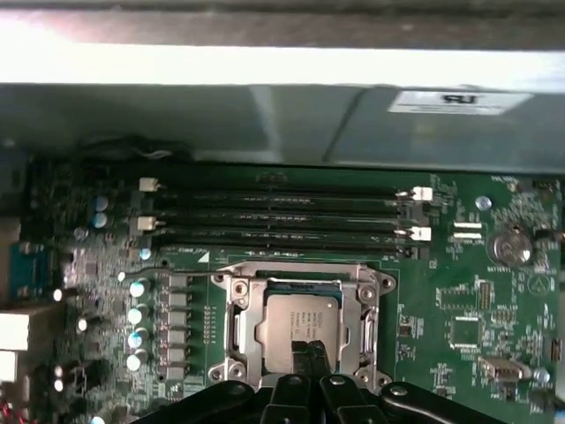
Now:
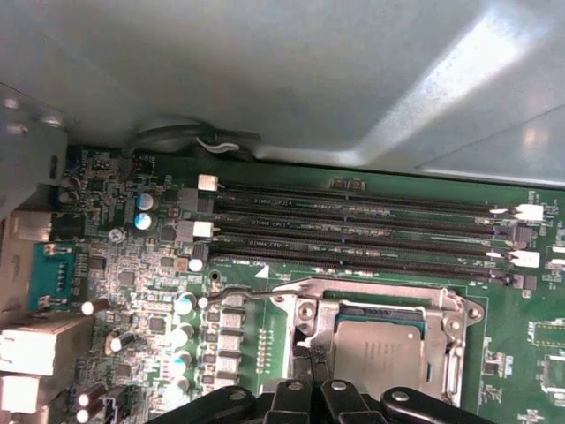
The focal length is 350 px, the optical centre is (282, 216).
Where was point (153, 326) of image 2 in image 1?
[115, 308]
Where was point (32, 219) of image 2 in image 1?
[6, 224]
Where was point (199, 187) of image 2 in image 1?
[140, 189]
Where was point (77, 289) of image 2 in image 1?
[50, 280]
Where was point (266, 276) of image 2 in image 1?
[207, 260]
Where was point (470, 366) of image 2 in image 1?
[387, 329]
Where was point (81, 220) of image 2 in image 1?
[51, 222]
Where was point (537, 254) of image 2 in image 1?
[428, 229]
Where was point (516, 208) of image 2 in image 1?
[412, 191]
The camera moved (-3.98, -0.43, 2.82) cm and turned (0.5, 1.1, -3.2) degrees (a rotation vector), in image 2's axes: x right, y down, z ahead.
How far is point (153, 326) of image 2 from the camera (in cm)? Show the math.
Same point in image 1: (115, 308)
Lens distortion: small
With the camera's turn undone = (115, 308) rotated by (-0.5, -1.1, 3.2) degrees = (101, 302)
Parallax in x = 101 - 153 = -52 px
Pixels from centre = 101 - 282 = -181 px
Depth = (focal length × move right - pixels from centre × move ahead) / parallax = (350 × (-3.98) - (-181) × 2.82) / (-52) = (-1393 - (-510.42)) / (-52) = -882.58 / (-52) = 17.0 cm
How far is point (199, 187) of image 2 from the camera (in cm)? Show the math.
Same point in image 1: (140, 189)
Lens distortion: small
With the camera's turn undone = (140, 189) rotated by (-0.5, -1.1, 3.2) degrees = (134, 184)
Parallax in x = 134 - 199 = -65 px
Pixels from centre = 134 - 282 = -148 px
Depth = (focal length × move right - pixels from centre × move ahead) / parallax = (350 × (-3.98) - (-148) × 2.82) / (-65) = (-1393 - (-417.36)) / (-65) = -975.64 / (-65) = 15.0 cm
